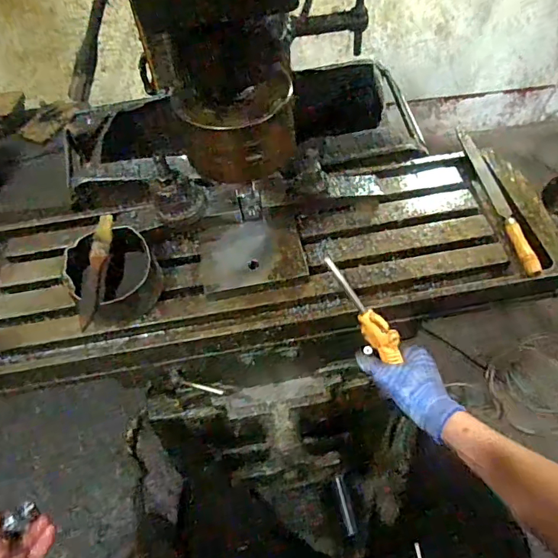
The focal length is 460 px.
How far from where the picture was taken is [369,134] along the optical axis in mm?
685

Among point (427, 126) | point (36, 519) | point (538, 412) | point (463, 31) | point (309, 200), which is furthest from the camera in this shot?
point (427, 126)

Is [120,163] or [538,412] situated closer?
[120,163]

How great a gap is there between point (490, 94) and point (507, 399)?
4.371ft

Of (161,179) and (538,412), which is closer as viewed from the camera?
(161,179)

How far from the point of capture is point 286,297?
0.559m

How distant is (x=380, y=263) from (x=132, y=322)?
31.6 centimetres

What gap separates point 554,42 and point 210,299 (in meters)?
1.921

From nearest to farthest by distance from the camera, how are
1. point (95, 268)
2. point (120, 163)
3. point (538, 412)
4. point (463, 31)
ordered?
1. point (95, 268)
2. point (120, 163)
3. point (538, 412)
4. point (463, 31)

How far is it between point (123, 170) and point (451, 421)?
1.838 ft

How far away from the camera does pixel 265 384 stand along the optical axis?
67.7 cm

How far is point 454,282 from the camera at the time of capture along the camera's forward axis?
0.573 m

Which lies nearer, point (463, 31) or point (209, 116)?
point (209, 116)

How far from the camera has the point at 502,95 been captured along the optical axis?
1963mm

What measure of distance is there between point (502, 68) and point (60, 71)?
5.451 feet

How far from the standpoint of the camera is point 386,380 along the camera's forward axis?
20.96 inches

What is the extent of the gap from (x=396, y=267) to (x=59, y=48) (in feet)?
4.538

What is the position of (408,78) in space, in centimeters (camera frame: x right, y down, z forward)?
(53.2, -82.4, 186.6)

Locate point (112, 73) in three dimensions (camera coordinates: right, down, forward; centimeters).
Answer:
(-61.1, -75.5, 167.1)

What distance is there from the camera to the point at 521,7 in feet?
5.378

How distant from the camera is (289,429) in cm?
65.5

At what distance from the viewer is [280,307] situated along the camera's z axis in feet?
1.825

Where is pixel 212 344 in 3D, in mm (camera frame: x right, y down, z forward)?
(-80, 79, 556)
